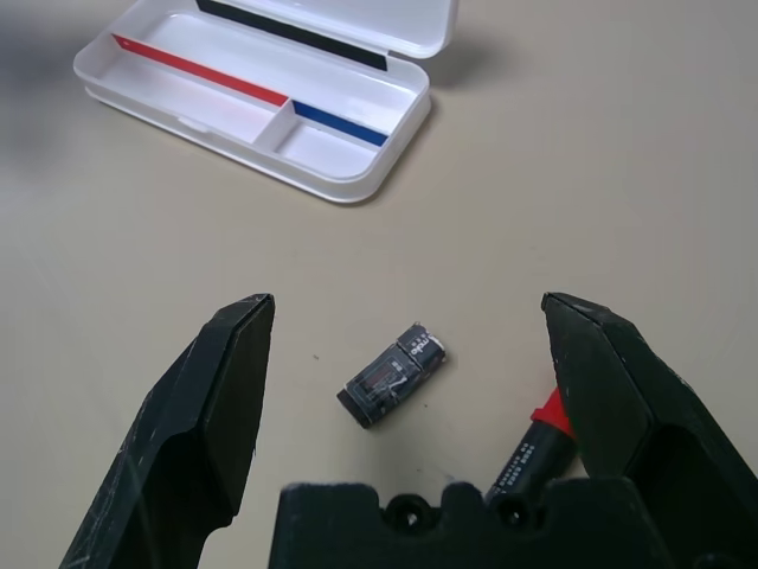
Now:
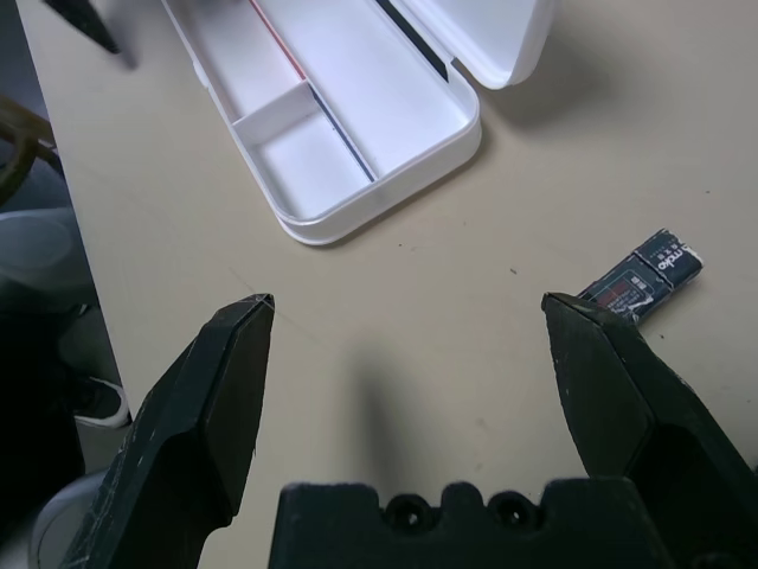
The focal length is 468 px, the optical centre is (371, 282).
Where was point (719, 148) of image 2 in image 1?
[466, 254]
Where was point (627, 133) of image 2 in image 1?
[403, 242]
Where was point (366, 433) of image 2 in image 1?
hidden
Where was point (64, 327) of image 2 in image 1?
out of view
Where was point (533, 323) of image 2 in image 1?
[326, 401]
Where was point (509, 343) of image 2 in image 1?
[307, 420]
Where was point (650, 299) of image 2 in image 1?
[404, 378]
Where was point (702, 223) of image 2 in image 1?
[453, 313]
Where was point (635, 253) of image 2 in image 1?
[396, 342]
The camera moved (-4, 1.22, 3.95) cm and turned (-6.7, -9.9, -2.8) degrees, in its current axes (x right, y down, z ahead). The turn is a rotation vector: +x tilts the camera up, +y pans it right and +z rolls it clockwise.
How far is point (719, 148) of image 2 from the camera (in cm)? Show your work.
In image 1: (466, 254)
Lens distortion: small
Without the rotation = (466, 254) rotated by (6.7, 9.9, 2.8) degrees = (559, 202)
Disparity in x = 559 - 719 = -160 px
Pixels from centre = 559 - 371 = 188 px
Depth = (focal length × move right - pixels from centre × move ahead) / disparity = (468 × (-4) - 188 × 3.95) / (-160) = (-1872 - 742.6) / (-160) = -2614.6 / (-160) = 16.3 cm
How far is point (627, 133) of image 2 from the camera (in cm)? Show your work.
In image 1: (403, 242)
Lens distortion: small
Without the rotation = (403, 242) rotated by (6.7, 9.9, 2.8) degrees = (491, 188)
Disparity in x = 491 - 627 = -136 px
Pixels from centre = 491 - 371 = 120 px
Depth = (focal length × move right - pixels from centre × move ahead) / disparity = (468 × (-4) - 120 × 3.95) / (-136) = (-1872 - 474) / (-136) = -2346 / (-136) = 17.2 cm
